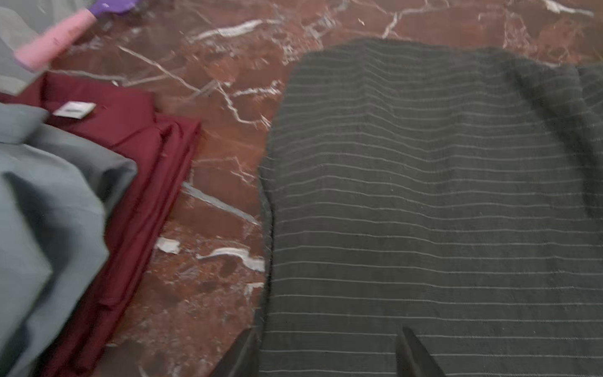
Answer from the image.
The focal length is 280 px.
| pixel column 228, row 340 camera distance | 9.3 inches |
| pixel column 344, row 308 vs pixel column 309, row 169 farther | Pixel column 309, row 169 |
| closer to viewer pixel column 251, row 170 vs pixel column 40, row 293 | Pixel column 40, row 293 |
